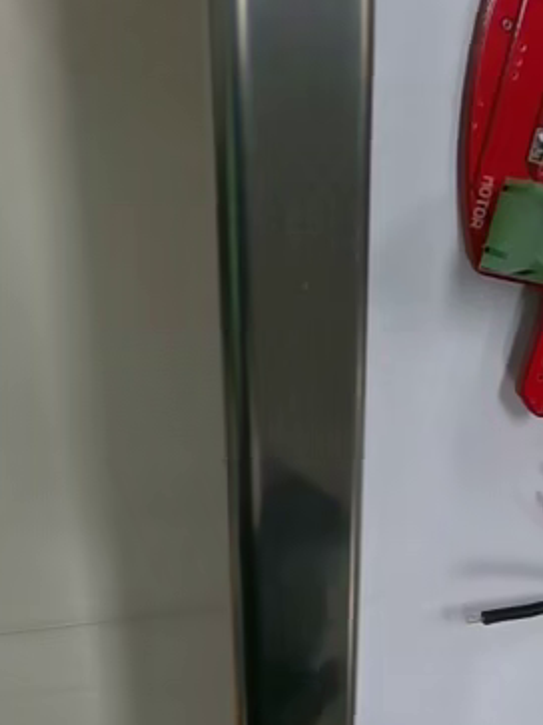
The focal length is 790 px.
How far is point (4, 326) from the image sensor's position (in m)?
0.11

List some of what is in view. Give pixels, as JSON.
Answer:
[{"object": "metal tray", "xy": [298, 320]}]

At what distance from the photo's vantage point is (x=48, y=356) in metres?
0.11

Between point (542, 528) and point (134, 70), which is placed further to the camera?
point (542, 528)

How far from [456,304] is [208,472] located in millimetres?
48

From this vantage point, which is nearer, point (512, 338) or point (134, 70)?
point (134, 70)

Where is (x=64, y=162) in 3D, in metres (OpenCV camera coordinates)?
(-0.027, -0.026, 0.108)

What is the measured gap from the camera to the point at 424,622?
144 millimetres

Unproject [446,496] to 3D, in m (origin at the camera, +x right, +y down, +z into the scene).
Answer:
(0.031, 0.024, 0.137)

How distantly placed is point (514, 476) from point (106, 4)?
97 millimetres

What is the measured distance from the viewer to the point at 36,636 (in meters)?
0.13

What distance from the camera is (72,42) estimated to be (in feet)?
0.34

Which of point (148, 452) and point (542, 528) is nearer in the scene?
point (148, 452)

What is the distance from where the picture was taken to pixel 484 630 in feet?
0.48

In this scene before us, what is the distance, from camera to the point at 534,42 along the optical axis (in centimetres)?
11.7

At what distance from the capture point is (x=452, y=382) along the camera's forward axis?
0.429 ft

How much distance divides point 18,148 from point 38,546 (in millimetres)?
58

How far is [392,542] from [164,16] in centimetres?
8.9
